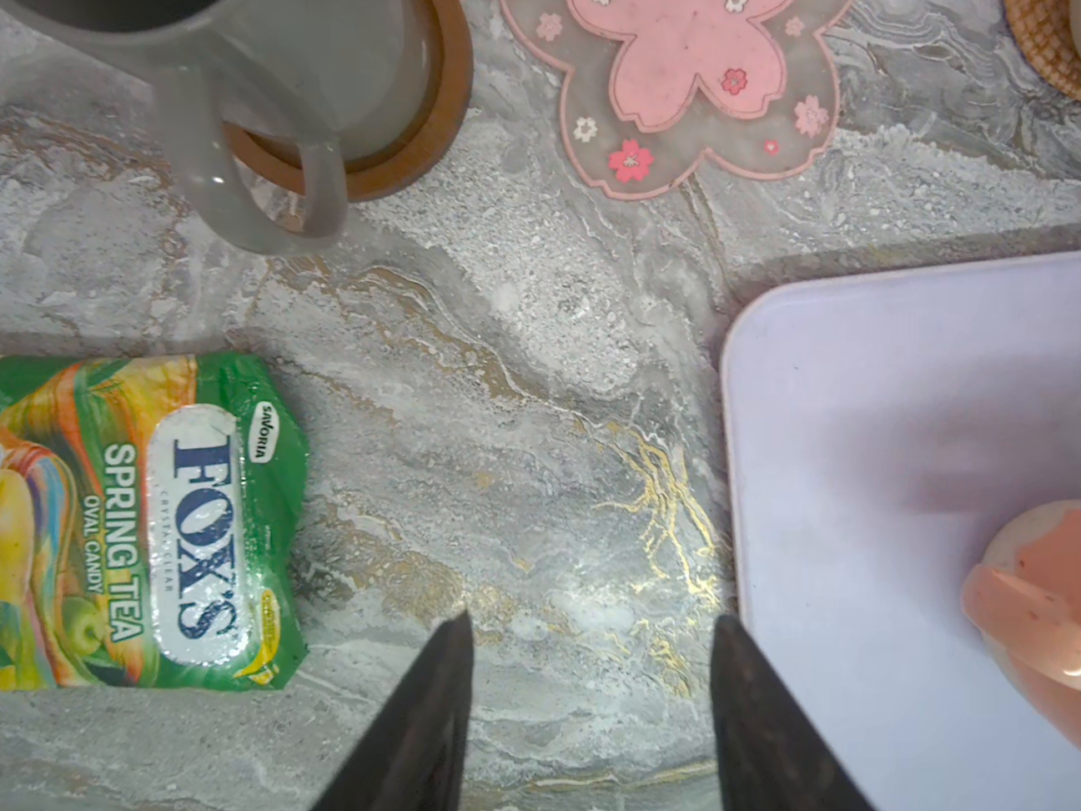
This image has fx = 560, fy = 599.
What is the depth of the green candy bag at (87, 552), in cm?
21.0
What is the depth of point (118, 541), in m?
0.21
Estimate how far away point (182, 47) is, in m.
0.12
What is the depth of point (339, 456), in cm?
24.4
